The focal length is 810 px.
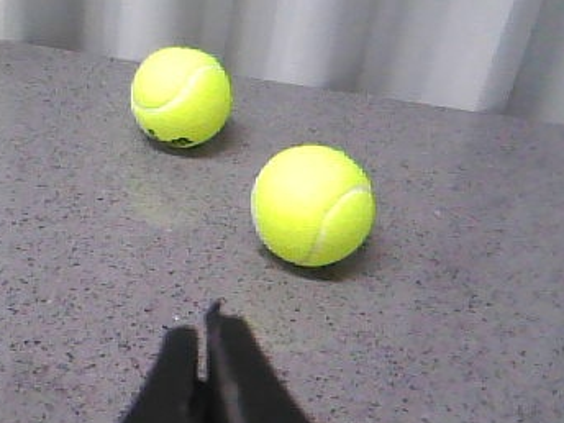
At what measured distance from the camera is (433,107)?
0.676 meters

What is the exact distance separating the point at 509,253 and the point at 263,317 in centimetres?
17.7

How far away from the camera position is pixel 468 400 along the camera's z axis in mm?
398

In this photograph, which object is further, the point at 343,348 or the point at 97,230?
the point at 97,230

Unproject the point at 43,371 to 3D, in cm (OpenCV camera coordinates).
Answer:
(-10.6, 7.1, 35.7)

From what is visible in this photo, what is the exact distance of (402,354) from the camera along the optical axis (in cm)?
41.5

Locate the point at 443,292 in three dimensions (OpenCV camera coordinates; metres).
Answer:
(0.088, 0.044, 0.465)

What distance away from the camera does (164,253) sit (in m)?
0.444

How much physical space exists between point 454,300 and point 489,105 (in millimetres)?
285

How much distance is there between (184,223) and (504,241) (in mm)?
200

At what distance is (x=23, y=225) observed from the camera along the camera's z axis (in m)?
0.440

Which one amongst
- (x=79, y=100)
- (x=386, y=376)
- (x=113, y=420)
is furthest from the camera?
(x=79, y=100)

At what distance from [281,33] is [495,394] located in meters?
0.361

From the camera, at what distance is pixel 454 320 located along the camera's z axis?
0.446 m

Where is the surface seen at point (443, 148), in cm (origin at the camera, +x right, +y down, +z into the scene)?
(11.9, -4.7, 61.6)

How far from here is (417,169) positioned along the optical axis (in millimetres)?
581

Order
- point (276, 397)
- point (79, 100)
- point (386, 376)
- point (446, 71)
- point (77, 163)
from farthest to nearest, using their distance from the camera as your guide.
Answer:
point (446, 71) > point (79, 100) > point (77, 163) > point (386, 376) > point (276, 397)

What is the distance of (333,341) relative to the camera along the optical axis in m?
0.411

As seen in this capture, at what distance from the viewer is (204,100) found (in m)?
0.514

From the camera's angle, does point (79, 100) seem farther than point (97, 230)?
Yes

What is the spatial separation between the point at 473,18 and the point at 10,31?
1.222 ft

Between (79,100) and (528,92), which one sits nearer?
(79,100)

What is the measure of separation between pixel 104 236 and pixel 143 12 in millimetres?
259
